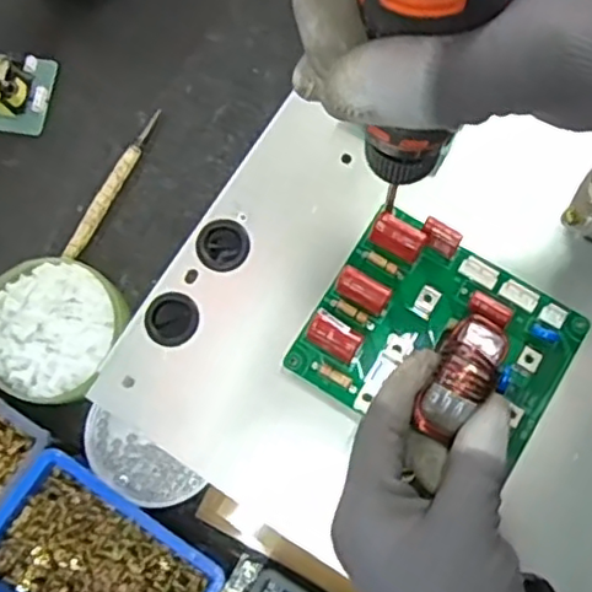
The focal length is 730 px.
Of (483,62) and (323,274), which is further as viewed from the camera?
(323,274)

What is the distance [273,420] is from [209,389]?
1.51 inches

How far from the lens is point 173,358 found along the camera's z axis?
15.96 inches

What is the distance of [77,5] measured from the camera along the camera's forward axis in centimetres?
61.0

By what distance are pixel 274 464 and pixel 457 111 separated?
25.5 centimetres

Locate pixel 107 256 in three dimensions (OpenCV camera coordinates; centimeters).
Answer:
(-14.4, -3.1, 56.5)

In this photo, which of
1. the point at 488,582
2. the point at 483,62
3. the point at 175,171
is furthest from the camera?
the point at 175,171

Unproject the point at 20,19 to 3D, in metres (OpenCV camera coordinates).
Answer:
(-0.228, -0.229, 0.606)

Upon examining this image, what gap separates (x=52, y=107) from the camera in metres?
0.592

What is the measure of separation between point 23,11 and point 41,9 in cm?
1.5

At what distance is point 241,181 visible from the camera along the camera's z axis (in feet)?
1.381

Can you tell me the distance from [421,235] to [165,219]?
26.1 centimetres

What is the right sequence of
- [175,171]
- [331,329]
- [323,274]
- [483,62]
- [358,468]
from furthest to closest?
[175,171]
[323,274]
[331,329]
[358,468]
[483,62]

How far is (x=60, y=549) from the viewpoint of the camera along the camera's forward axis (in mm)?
493

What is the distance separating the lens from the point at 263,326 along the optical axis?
0.413 meters

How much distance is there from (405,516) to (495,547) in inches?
1.50

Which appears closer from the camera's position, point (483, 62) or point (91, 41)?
point (483, 62)

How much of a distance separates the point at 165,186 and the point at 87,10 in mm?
173

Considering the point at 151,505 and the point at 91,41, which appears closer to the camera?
the point at 151,505

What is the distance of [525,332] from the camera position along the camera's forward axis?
1.232 ft

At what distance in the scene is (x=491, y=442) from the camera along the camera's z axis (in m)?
0.318

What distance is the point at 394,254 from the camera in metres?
0.384

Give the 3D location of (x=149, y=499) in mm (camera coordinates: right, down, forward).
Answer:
(-101, 141, 520)
